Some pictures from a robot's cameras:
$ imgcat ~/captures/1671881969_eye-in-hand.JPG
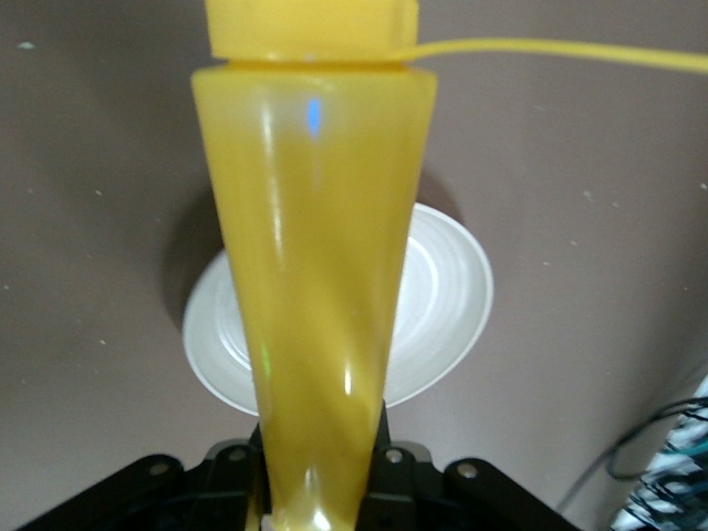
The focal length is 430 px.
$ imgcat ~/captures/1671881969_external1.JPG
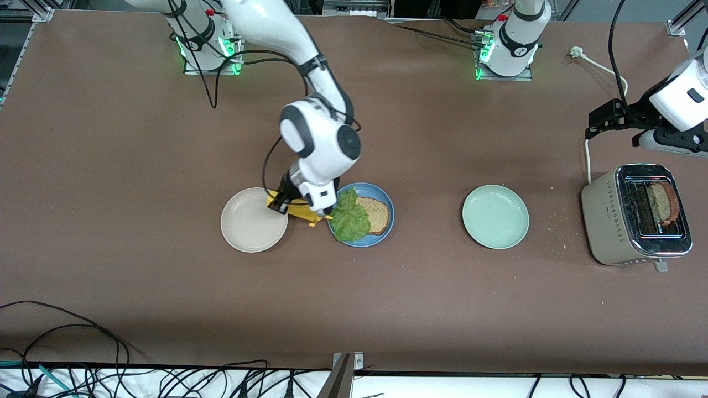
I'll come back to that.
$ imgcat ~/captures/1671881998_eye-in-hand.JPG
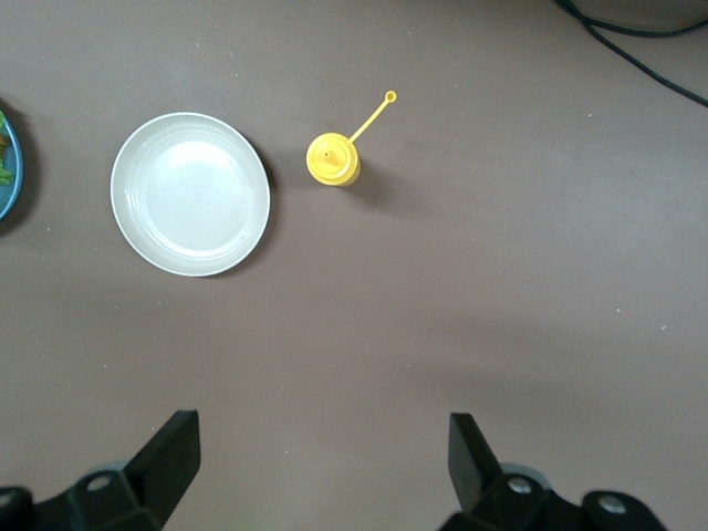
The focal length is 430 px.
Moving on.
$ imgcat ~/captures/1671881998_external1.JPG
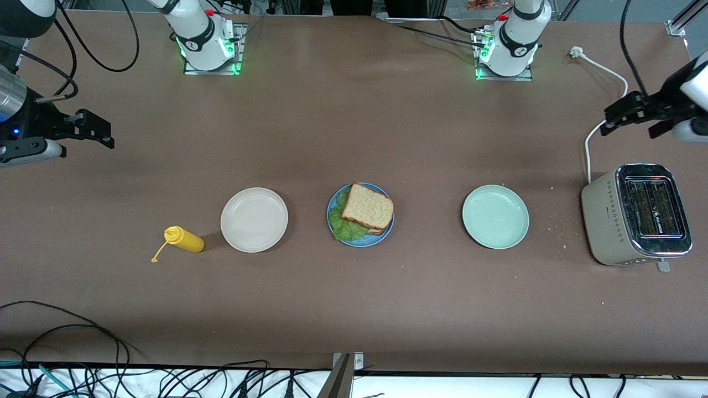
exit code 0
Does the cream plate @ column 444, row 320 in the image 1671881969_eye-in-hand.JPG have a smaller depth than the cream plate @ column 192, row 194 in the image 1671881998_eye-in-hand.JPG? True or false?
True.

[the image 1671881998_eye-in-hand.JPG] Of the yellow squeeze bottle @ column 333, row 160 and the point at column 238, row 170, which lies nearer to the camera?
The yellow squeeze bottle @ column 333, row 160.

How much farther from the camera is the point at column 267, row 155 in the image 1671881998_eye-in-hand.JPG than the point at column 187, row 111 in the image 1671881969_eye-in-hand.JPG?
340mm.

